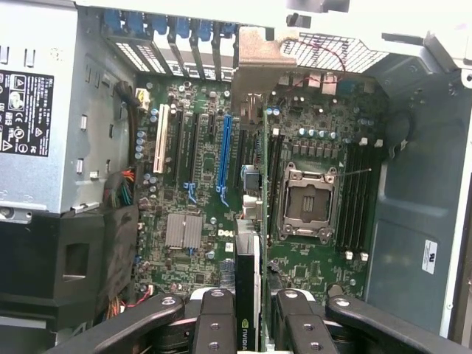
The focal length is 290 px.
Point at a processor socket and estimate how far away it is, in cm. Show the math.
Position in the image: (307, 203)
Edge pixels: (304, 235), (311, 172)
Span in pixels = sqrt((311 - 304)**2 + (235 - 172)**2) = 63 px
Real span ~ 8.4 cm
Depth = focal length * real span / span in pixels = 290 * 8.4 / 63 = 38.7 cm
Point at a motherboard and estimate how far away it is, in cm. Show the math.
Position in the image: (199, 158)
Edge pixels: (135, 182), (375, 192)
Span in pixels = sqrt((375 - 135)**2 + (192 - 182)**2) = 240 px
Real span ~ 31.0 cm
Depth = focal length * real span / span in pixels = 290 * 31.0 / 240 = 37.5 cm
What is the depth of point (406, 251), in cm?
31.3
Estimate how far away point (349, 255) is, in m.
0.368
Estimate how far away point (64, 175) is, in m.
0.233
